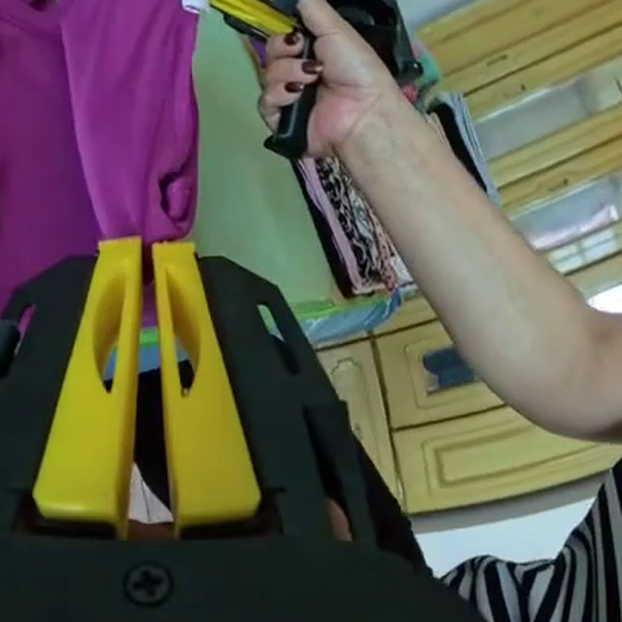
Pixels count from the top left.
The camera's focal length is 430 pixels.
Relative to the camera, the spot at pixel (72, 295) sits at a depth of 87 millimetres.
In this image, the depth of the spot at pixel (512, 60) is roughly 1258 millimetres.
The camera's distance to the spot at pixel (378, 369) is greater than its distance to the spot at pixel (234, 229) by 1036 millimetres.
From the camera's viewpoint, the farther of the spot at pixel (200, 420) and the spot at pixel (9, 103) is the spot at pixel (9, 103).
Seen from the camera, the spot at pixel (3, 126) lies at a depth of 198 millimetres.
